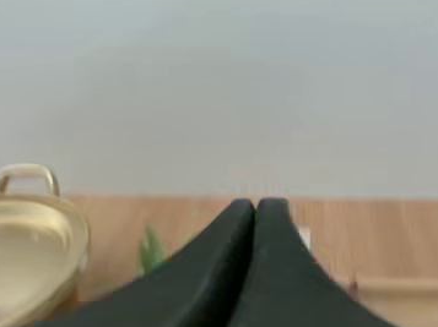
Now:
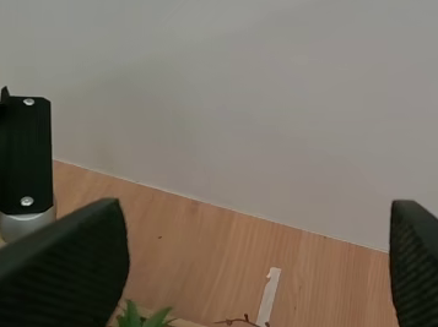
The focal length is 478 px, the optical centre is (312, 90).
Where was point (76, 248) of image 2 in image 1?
on the gripper
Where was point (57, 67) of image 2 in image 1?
[46, 71]
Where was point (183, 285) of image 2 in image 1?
hidden
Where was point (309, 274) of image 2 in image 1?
[341, 229]
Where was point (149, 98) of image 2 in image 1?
[140, 78]
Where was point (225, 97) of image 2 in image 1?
[214, 52]
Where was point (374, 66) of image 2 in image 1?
out of view
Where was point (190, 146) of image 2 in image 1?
[190, 125]
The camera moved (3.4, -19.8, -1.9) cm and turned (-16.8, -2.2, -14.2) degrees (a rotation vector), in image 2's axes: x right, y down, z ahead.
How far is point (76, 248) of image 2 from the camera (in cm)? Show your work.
Match in image 1: it moves with the camera, so can't triangulate
Estimated depth ~ 9.2 cm
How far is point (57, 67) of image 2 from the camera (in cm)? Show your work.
Match in image 1: (46, 71)
Lens distortion: small
Corrected for the turn = (46, 71) rotated by (16.8, 2.2, 14.2) degrees = (81, -140)
Parallax in y = -140 - 67 = -207 px
Pixels from centre = -140 - 90 = -230 px
Depth = (focal length * move down - pixels from centre * move ahead) / parallax = (478 * (-19.8) - (-230) * (-1.9)) / (-207) = (-9464.4 - 437) / (-207) = -9901.4 / (-207) = 47.8 cm
